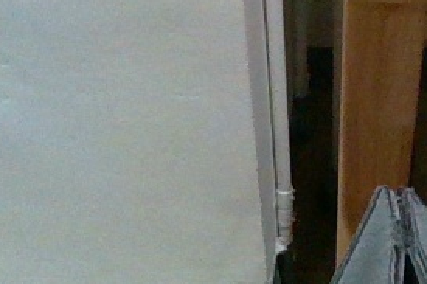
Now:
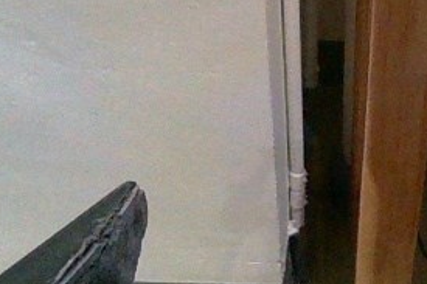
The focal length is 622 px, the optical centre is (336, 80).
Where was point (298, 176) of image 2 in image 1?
[286, 193]
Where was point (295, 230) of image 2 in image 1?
[283, 248]
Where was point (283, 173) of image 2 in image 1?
[268, 192]
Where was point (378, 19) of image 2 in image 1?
[348, 69]
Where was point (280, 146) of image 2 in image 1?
[264, 167]
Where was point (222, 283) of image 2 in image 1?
out of view
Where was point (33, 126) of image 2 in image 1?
[8, 150]
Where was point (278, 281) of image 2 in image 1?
out of view
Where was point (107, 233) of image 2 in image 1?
on the gripper
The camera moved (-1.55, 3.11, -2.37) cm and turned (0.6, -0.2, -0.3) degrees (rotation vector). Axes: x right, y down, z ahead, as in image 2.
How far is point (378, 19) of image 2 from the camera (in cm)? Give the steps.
Same point in image 1: (348, 69)
Lens distortion: small
Without the rotation = (348, 69) rotated by (-0.6, 0.2, 0.3) degrees = (350, 76)
Parallax in y = 76 - 19 = 57 px
Pixels from centre = 76 - 80 = -4 px
Depth = (focal length * move down - pixels from centre * move ahead) / parallax = (622 * 3.11 - (-4) * (-2.37)) / 57 = (1934.42 - 9.48) / 57 = 1924.94 / 57 = 33.8 cm
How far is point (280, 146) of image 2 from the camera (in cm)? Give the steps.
Same point in image 1: (264, 167)
Lens distortion: small
Without the rotation = (264, 167) rotated by (-0.6, 0.2, 0.3) degrees = (266, 173)
Parallax in y = 173 - 146 = 27 px
Pixels from centre = 173 - 80 = 93 px
Depth = (focal length * move down - pixels from centre * move ahead) / parallax = (622 * 3.11 - 93 * (-2.37)) / 27 = (1934.42 - (-220.41)) / 27 = 2154.83 / 27 = 79.8 cm
